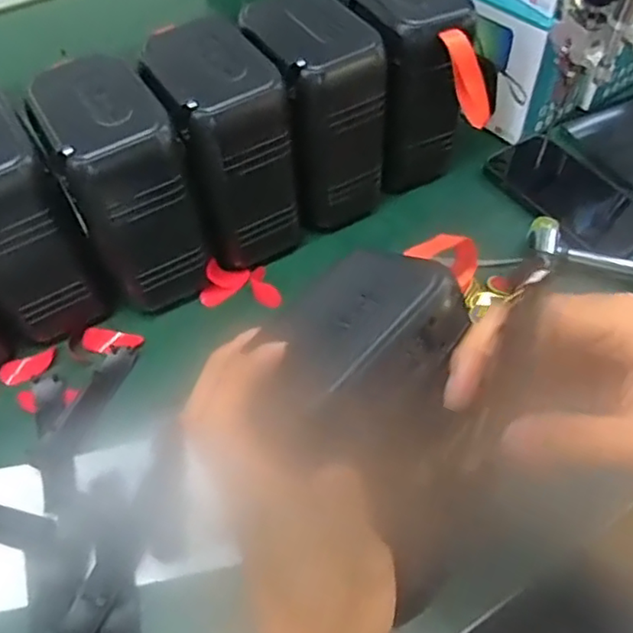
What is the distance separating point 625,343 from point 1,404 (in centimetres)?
39.4

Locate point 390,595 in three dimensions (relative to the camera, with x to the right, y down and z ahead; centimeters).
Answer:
(3.0, 11.3, 24.8)

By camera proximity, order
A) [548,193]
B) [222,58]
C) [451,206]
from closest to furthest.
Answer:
[222,58]
[451,206]
[548,193]

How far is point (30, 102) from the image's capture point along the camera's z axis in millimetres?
390

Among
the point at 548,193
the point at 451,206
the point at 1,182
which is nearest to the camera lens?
the point at 1,182

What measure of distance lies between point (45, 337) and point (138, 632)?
21.8 centimetres

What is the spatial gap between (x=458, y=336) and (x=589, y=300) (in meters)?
0.060

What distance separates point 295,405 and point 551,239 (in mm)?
315

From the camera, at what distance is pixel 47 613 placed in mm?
341

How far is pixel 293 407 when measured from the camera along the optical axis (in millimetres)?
261

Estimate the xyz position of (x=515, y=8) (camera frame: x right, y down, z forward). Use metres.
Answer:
(0.166, -0.257, 0.507)

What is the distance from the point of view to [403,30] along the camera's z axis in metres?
0.432

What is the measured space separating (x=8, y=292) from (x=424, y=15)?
0.351 meters

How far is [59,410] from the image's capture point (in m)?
0.420

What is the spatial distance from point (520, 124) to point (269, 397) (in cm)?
41.7

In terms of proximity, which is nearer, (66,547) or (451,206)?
(66,547)

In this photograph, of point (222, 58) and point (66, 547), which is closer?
point (66, 547)

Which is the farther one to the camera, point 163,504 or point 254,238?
point 254,238

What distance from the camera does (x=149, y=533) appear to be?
37.6 centimetres

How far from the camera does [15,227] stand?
376mm

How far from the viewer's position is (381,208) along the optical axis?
53.6 centimetres

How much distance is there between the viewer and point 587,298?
256mm

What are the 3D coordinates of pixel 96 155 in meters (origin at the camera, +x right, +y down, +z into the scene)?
(-0.129, -0.095, 0.358)
